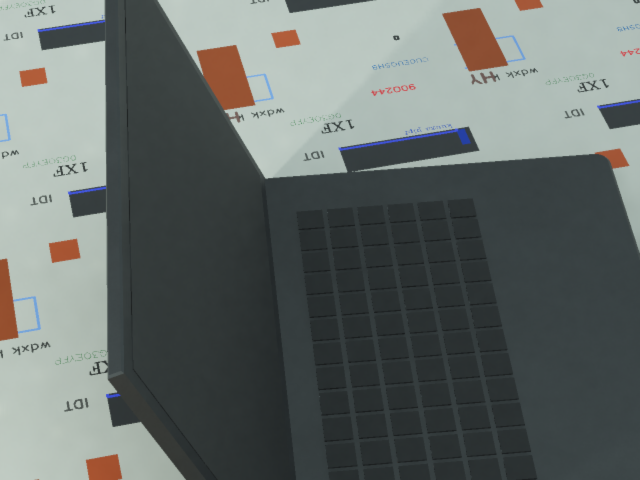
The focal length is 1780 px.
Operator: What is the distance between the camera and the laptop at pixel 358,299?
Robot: about 105.5 cm
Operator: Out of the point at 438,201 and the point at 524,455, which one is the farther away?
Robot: the point at 438,201
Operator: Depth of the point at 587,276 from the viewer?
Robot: about 106.8 cm
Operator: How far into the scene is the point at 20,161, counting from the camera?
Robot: about 117.2 cm
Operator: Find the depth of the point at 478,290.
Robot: about 105.9 cm
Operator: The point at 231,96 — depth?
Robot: about 121.7 cm
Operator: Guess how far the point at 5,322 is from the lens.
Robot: about 106.5 cm
